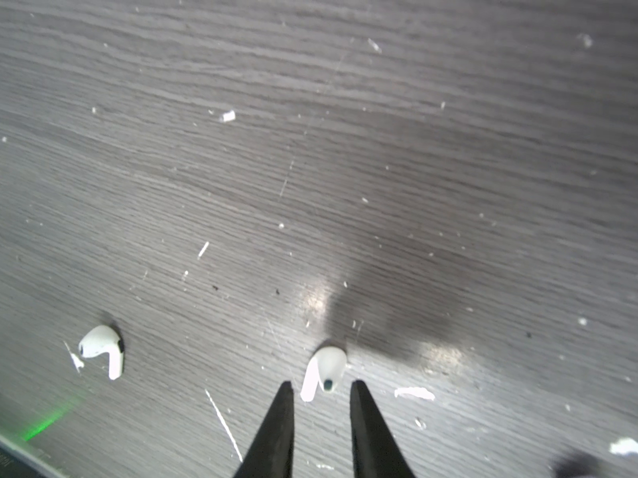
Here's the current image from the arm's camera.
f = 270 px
- What's nearer the camera in this picture, the point at (595, 293) or the point at (227, 308)?
- The point at (595, 293).
- what's the real distance the point at (548, 393) to the point at (310, 364)
- 9.3 centimeters or so.
- What is the true 3D distance from the point at (432, 140) to the point at (145, 45)?
- Estimated: 12.4 centimeters.
- Say the depth of the point at (548, 393).
- About 9.9 centimeters from the camera.
- Can you tell how far the point at (310, 364) is from the camera?
- Its depth is about 12.0 centimeters.
